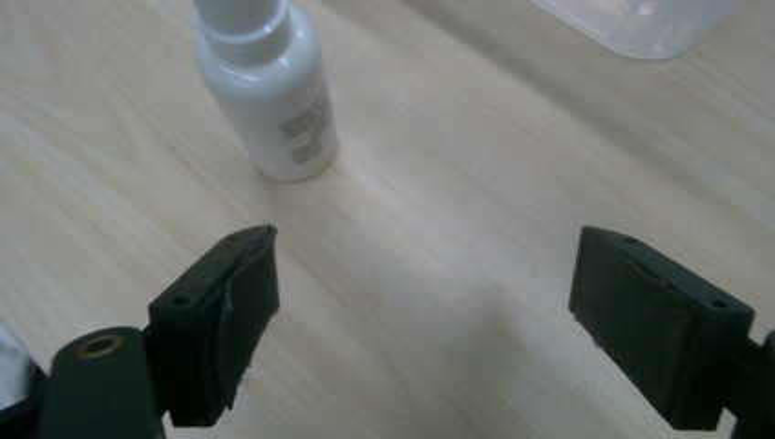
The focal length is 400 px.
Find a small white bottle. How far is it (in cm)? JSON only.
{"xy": [260, 59], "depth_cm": 8.8}
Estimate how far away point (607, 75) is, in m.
0.15
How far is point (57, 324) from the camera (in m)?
0.13
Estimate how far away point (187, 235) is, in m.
0.13
